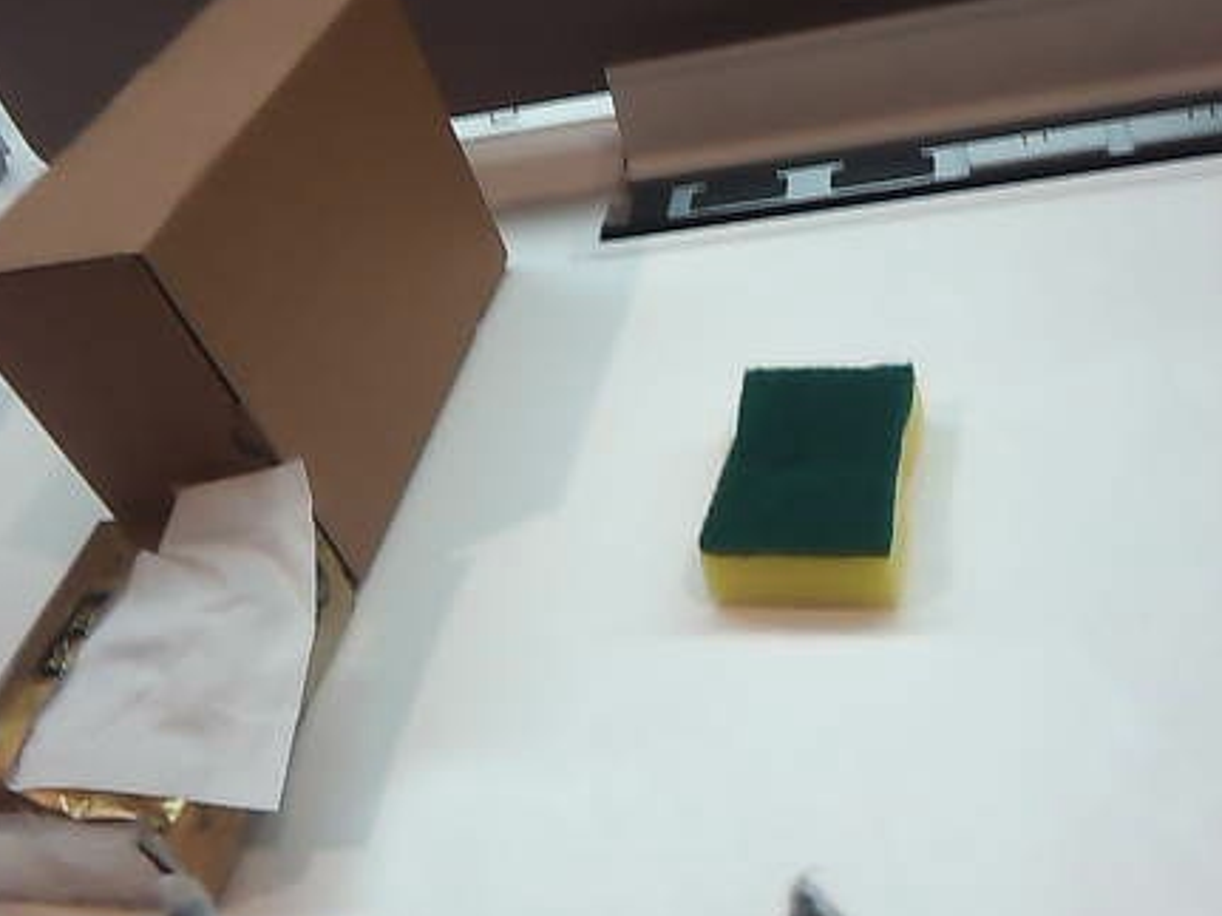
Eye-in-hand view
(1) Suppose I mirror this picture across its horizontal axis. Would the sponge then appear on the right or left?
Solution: right
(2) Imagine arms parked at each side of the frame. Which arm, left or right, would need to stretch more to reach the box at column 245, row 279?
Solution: right
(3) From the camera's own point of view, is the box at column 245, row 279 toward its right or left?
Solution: left
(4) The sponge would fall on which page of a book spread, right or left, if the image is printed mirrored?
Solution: left
